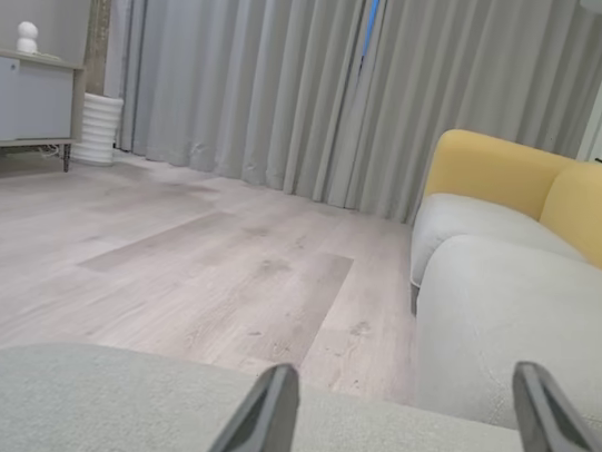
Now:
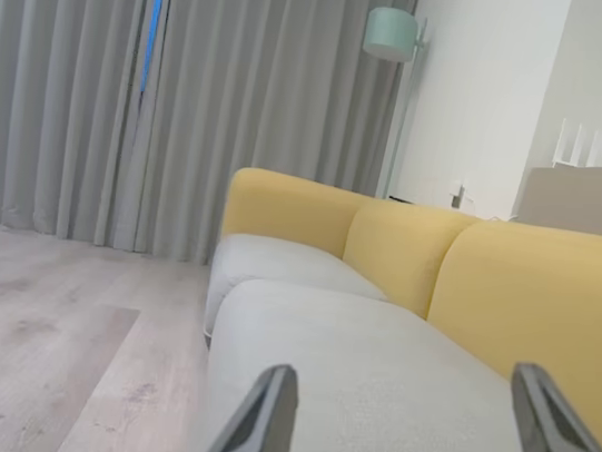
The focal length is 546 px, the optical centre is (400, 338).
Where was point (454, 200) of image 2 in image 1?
out of view
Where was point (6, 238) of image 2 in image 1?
[245, 191]
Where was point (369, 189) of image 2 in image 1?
[572, 151]
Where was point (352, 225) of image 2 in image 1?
[552, 188]
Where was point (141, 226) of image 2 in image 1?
[352, 184]
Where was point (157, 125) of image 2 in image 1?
[373, 89]
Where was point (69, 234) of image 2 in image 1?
[293, 190]
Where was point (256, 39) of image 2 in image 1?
[471, 1]
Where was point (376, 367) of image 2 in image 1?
[588, 318]
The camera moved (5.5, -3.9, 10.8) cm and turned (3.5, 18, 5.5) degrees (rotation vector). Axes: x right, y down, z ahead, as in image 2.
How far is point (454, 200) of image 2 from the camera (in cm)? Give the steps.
In image 1: out of view, so can't triangulate
Depth by eye ≈ 237.9 cm
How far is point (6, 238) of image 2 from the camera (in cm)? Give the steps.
In image 1: (245, 191)
Lens distortion: too large to triangulate
Depth by eye ≈ 273.0 cm
